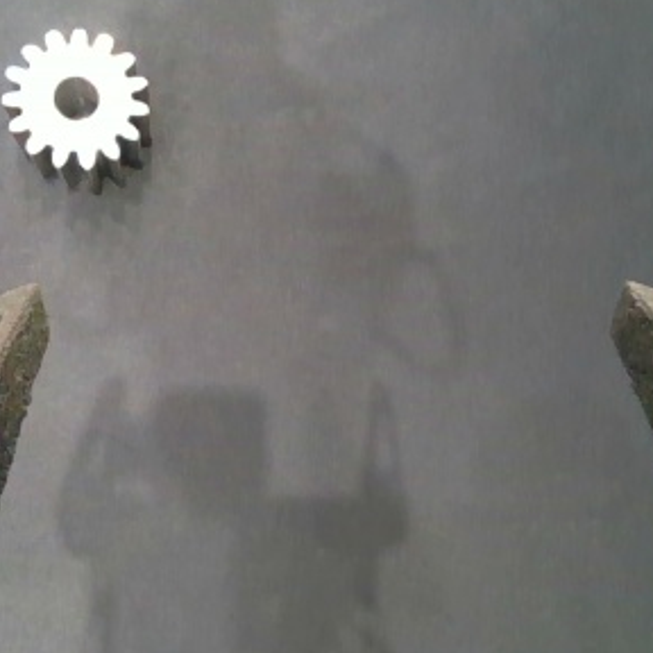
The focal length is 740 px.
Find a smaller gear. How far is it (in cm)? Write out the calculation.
Location: (78, 109)
Endpoints: (75, 30), (75, 187)
Size in the image = 187 − 30 = 157 px
Actual size ≈ 5.5 cm
Depth = focal length × actual size ÷ size in the image = 740 × 5.5 ÷ 157 = 25.9 cm
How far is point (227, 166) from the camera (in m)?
0.292
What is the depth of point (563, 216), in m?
0.308
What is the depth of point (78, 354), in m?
0.279
